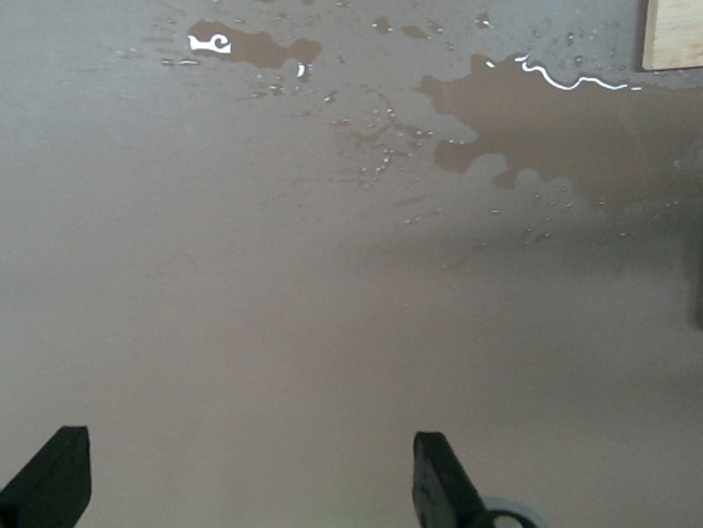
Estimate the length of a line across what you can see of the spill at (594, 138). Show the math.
Physical span ≈ 24.8 cm
Edges: (435, 110), (690, 156)
Span in pixels = sqrt((690 - 435)^2 + (156 - 110)^2) = 259 px
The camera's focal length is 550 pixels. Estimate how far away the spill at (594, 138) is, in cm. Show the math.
Depth = focal length * physical span / span in pixels = 550 * 24.8 / 259 = 52.7 cm
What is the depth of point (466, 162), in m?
0.527
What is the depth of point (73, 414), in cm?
61.5
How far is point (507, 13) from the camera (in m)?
0.488
